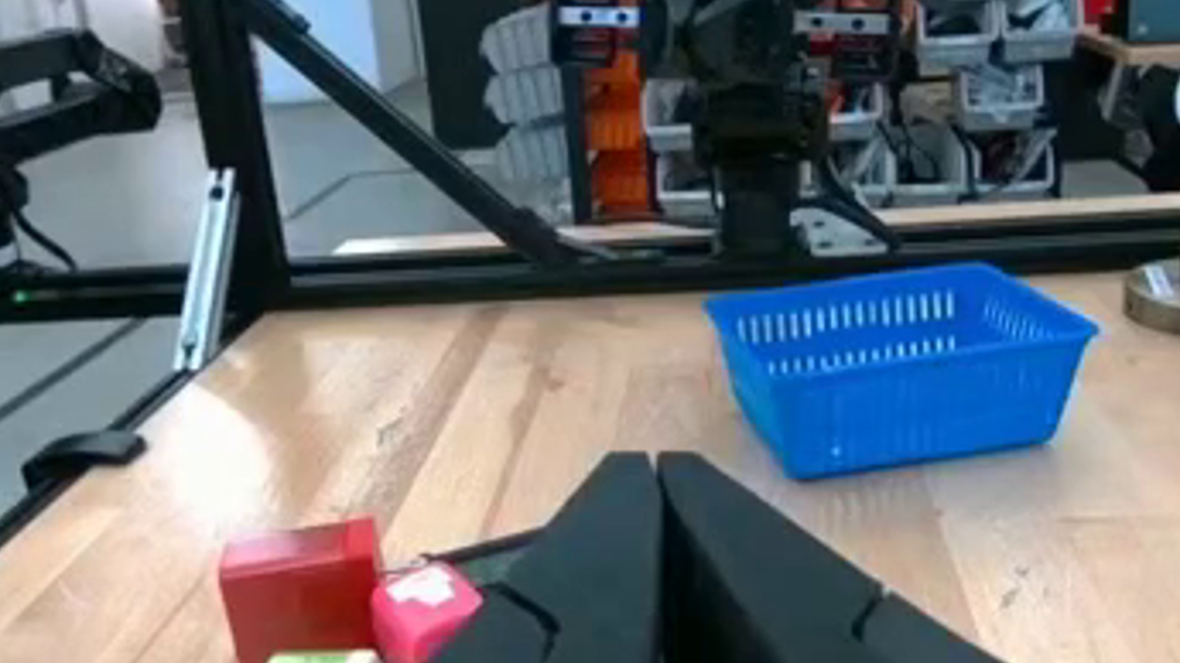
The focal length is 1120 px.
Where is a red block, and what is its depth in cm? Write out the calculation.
Position in the image: (299, 575)
Endpoints: (226, 614), (376, 580)
Apparent size = sqrt((376 - 226)**2 + (614 - 580)**2) = 154 px
Real size ~ 5.3 cm
Depth = focal length * real size / apparent size = 1120 * 5.3 / 154 = 38.5 cm
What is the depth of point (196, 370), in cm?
70.4
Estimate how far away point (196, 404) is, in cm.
65.0
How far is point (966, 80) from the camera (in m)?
2.10
